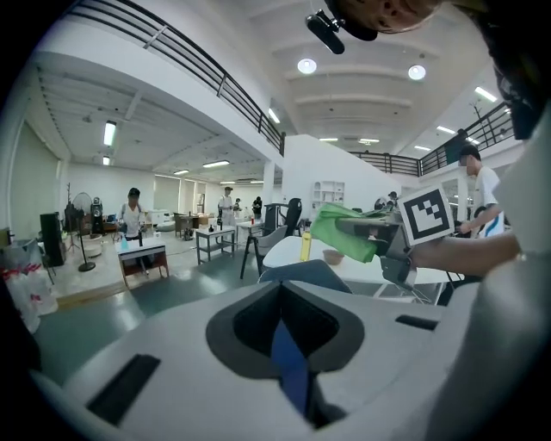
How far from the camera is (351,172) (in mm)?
3575

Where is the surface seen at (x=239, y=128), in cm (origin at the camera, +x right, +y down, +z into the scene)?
(-72.5, -172.2, 216.3)

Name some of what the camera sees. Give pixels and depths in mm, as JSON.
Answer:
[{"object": "cloth", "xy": [325, 231], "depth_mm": 265}, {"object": "chair", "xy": [306, 274], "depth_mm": 422}]

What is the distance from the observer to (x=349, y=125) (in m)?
5.608

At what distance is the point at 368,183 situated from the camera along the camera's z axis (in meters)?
3.458

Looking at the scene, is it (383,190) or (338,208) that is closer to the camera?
(338,208)

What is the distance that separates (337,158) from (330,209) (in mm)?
4296

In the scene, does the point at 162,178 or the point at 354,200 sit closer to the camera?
the point at 354,200

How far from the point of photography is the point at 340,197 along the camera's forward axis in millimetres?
3686

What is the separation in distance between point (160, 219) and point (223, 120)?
5439mm

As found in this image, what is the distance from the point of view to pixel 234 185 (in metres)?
6.790

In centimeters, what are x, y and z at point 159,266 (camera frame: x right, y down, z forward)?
(-156.7, 64.2, 132.4)

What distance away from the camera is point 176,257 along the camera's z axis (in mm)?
2439

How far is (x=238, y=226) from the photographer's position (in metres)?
3.179

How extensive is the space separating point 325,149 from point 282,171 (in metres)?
1.619

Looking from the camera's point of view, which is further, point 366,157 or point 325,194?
point 366,157

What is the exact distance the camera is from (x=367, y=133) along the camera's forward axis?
583.1 cm

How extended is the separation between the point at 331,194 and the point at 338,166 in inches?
36.07
